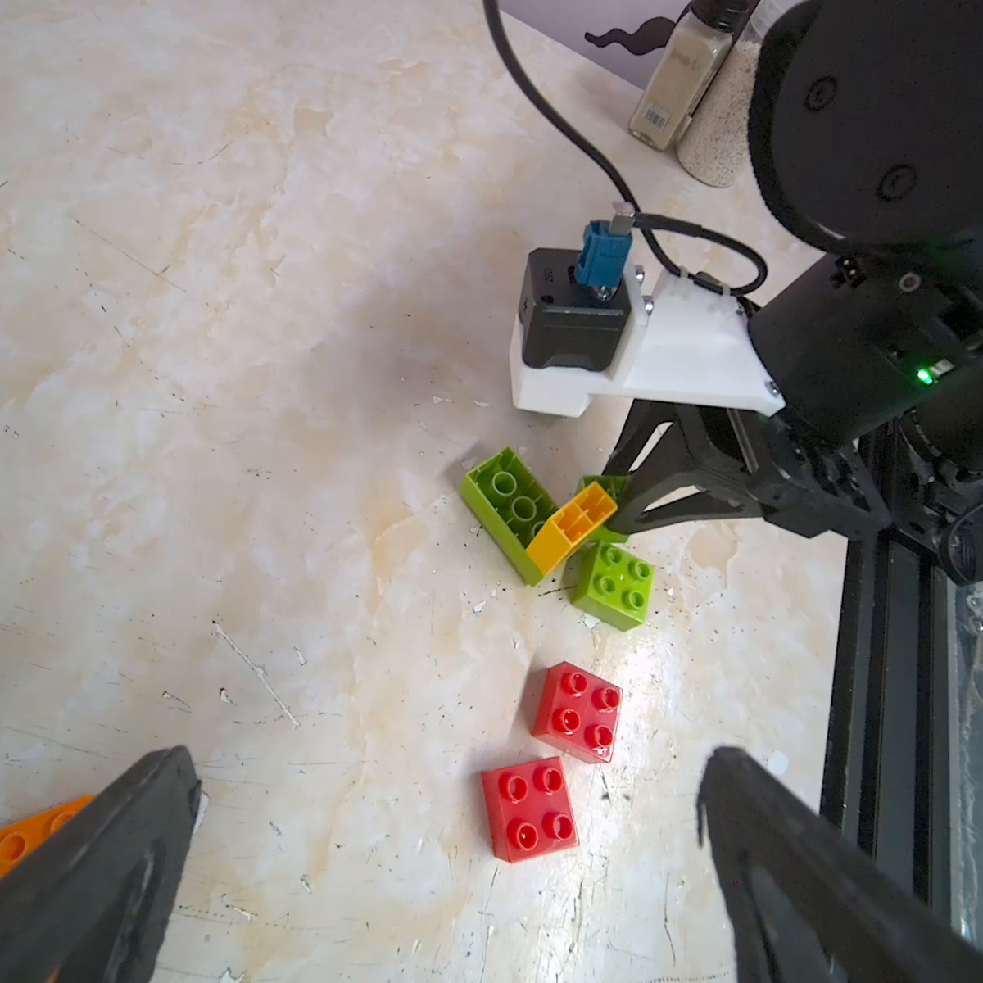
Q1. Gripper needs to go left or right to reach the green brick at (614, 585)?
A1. Pretty sure it's right.

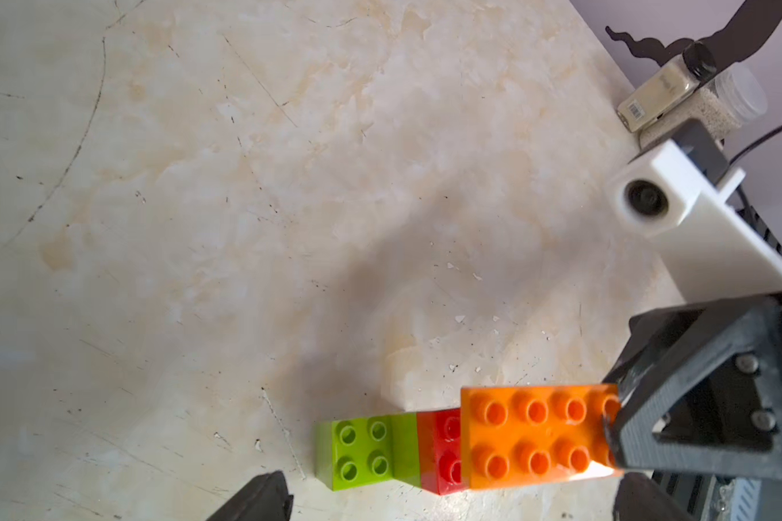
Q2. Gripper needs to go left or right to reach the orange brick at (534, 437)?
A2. Pretty sure it's right.

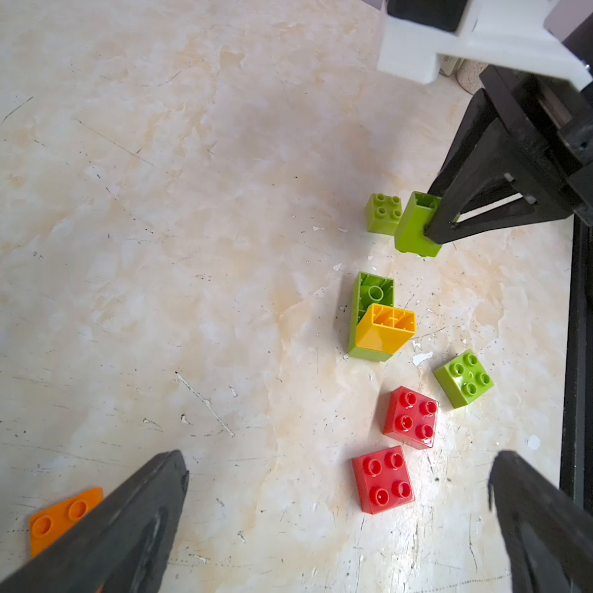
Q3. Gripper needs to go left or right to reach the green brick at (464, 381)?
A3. Pretty sure it's right.

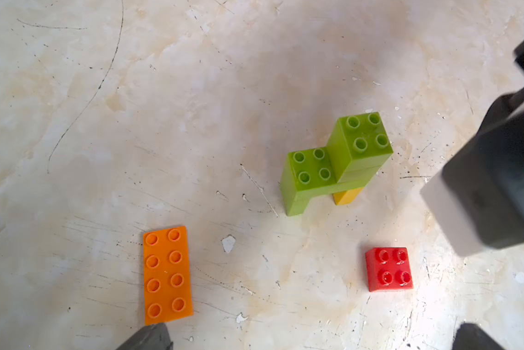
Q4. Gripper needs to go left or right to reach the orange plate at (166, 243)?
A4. Pretty sure it's left.

